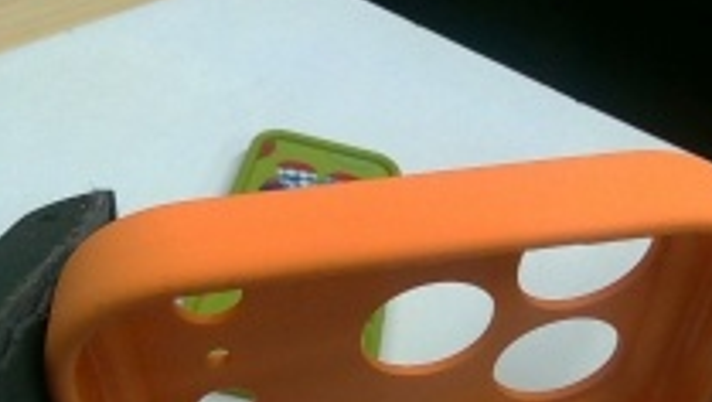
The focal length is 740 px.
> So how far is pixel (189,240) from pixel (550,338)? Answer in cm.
Just about 26.6 cm.
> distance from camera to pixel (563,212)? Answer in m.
The depth is 0.071 m.
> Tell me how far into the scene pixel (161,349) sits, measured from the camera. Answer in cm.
Estimated at 8.0 cm.
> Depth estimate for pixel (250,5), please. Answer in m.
Estimated at 0.487 m.
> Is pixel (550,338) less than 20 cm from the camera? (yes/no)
No.
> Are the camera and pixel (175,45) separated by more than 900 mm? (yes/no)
No.
